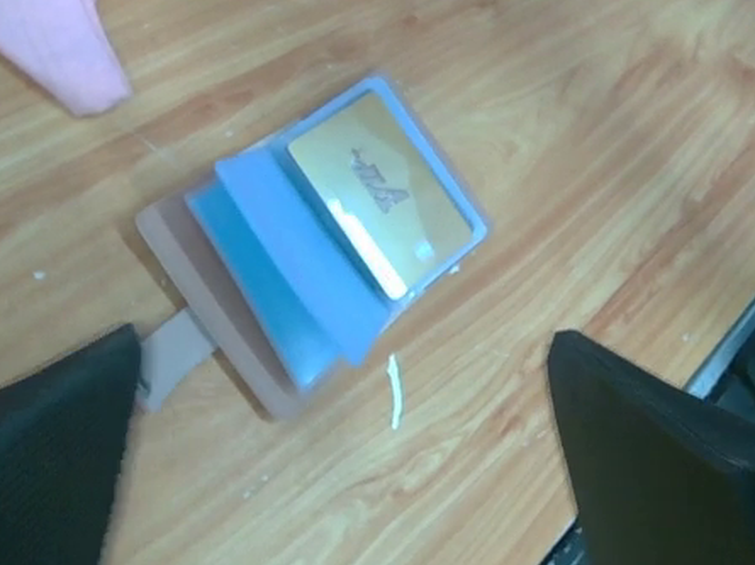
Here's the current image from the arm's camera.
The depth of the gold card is 34.1 centimeters.
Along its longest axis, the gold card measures 8.6 centimeters.
